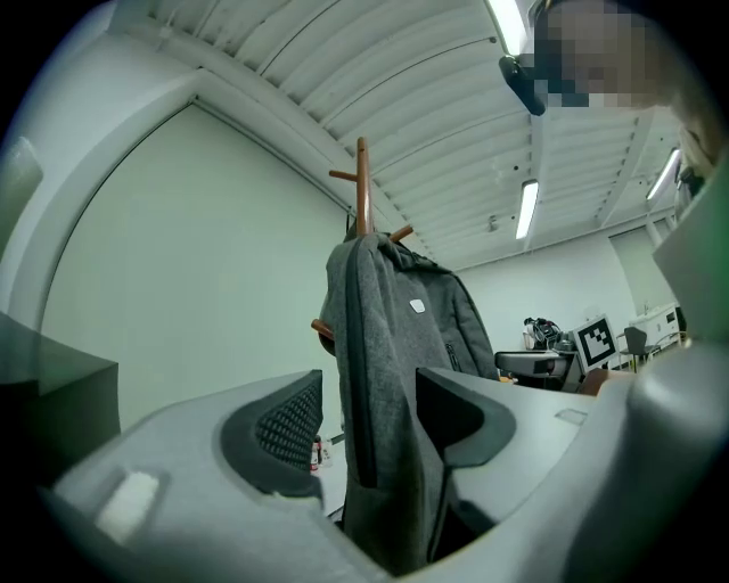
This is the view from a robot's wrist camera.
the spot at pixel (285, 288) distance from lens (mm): 979
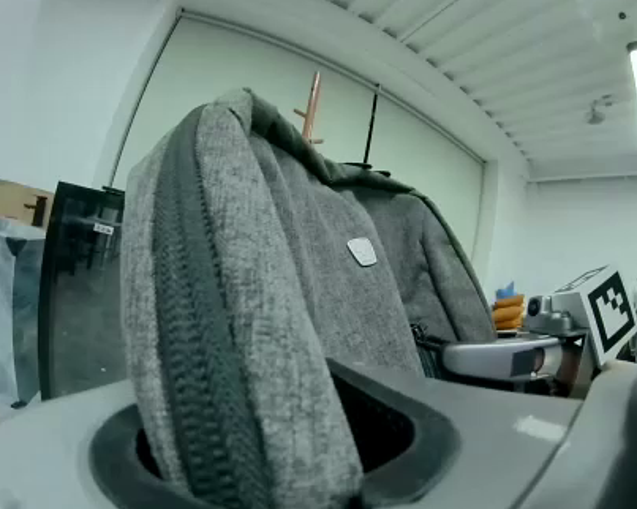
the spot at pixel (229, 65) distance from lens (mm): 1338
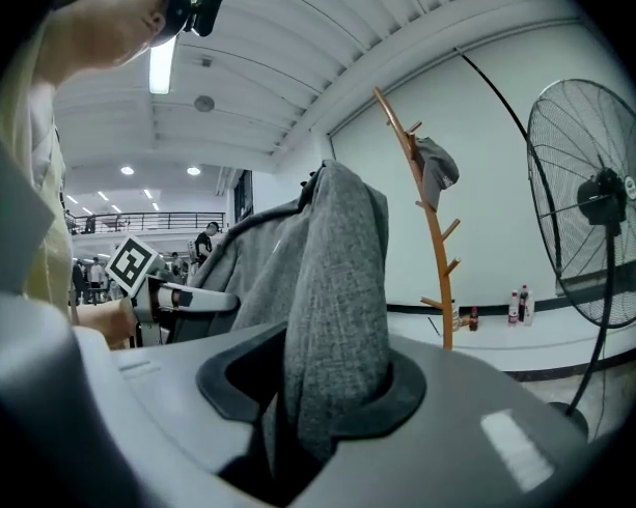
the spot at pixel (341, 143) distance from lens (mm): 1603
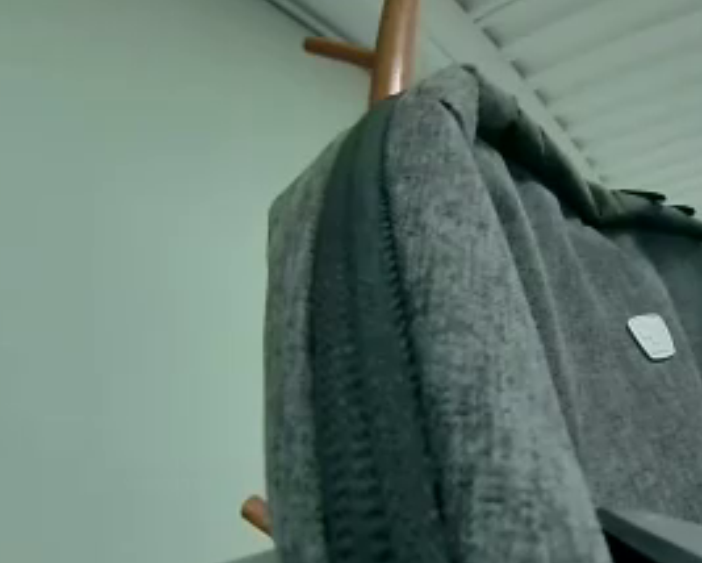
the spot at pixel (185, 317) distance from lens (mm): 931
